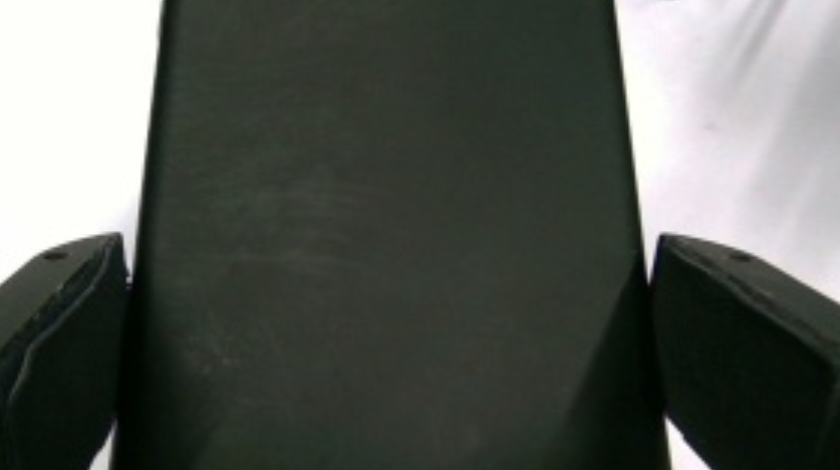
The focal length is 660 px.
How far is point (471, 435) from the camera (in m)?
0.083
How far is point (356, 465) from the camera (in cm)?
8.1
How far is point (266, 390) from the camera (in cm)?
8.4
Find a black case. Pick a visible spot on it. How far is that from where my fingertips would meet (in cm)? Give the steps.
Where the fingertips would meet: pixel (404, 283), depth ≈ 11.2 cm
Black case: pixel (392, 426), depth ≈ 8.3 cm
Forward = object depth − fingertip depth = 8.3 − 11.2 = -2.9 cm
Right of the fingertips ≈ -0.4 cm
Down from the fingertips ≈ 1.8 cm
Total distance = √(forward² + right² + down²) = √((-2.9)² + (-0.4)² + 1.8²) = 3.4 cm
